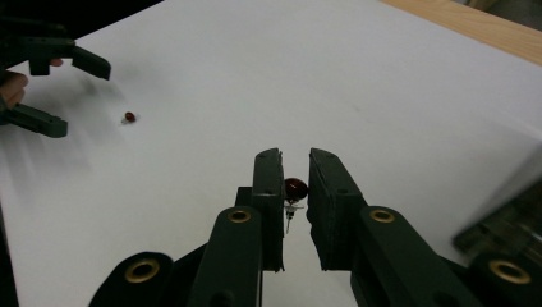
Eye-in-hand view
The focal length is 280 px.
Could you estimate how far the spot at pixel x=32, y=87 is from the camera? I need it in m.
roughly 0.360 m

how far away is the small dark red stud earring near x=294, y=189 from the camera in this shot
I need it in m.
roughly 0.094 m

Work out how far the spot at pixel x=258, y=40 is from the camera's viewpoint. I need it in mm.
roughly 367 mm

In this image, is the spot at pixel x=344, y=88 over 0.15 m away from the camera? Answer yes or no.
yes

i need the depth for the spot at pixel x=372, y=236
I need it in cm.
roughly 6.2 cm

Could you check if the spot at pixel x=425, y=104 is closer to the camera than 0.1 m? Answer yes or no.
no

